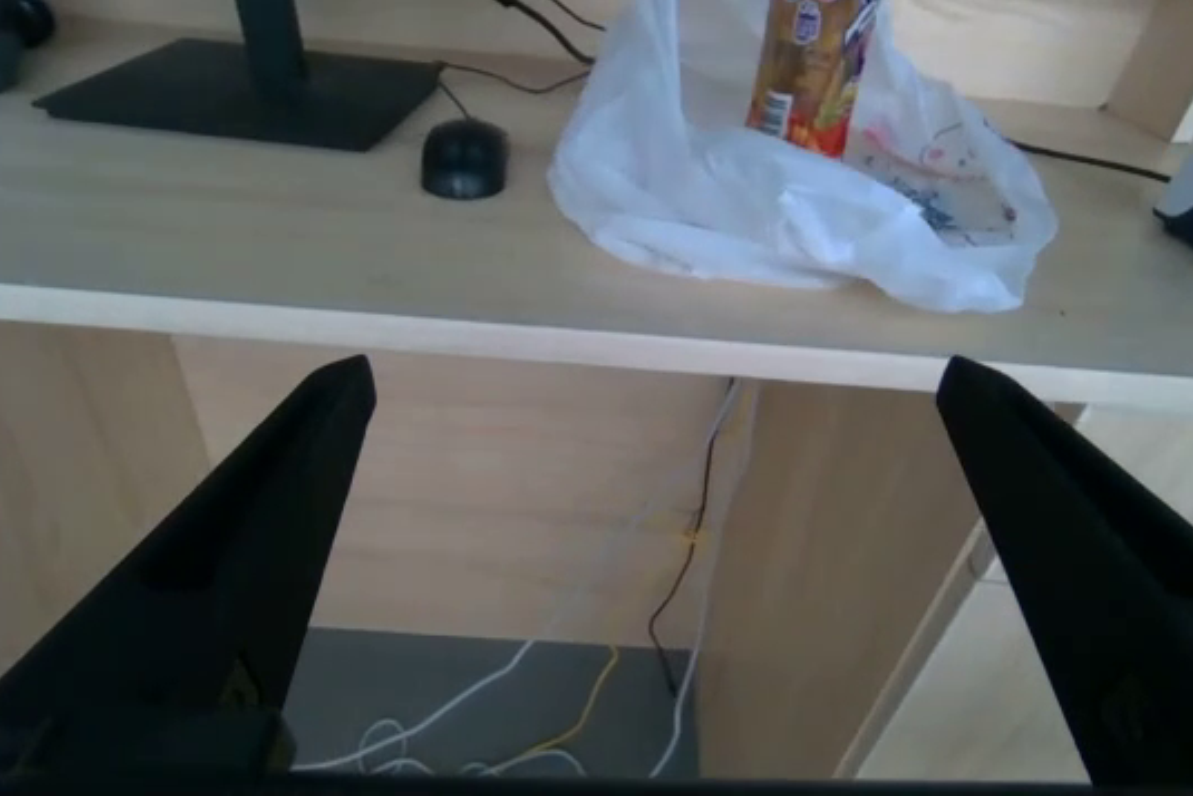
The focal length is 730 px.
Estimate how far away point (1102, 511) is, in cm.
9.4
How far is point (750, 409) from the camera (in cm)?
88.0
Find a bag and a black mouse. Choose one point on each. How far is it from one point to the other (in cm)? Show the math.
Bag: at (690, 192), depth ≈ 35.7 cm
Black mouse: at (467, 146), depth ≈ 42.7 cm
Offset in the image plane ≈ 13.3 cm
Depth offset = 42.7 − 35.7 = 7.0 cm
Distance = √(offset in the image plane² + depth offset²) = √(13.3² + 7.0²) = 15.0 cm
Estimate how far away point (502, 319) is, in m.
0.322
